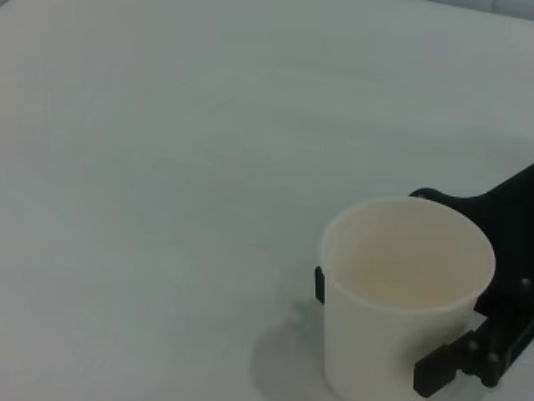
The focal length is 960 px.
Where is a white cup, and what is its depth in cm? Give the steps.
Pixel: (406, 263)
Edge pixels: (336, 390), (436, 203)
Apparent size = √((436 − 336)² + (390 − 203)²) = 212 px
True size ≈ 9.7 cm
Distance from the camera = focal length × true size / apparent size = 960 × 9.7 / 212 = 43.9 cm
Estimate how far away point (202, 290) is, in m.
0.497
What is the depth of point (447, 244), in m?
0.431
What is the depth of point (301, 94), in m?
0.691
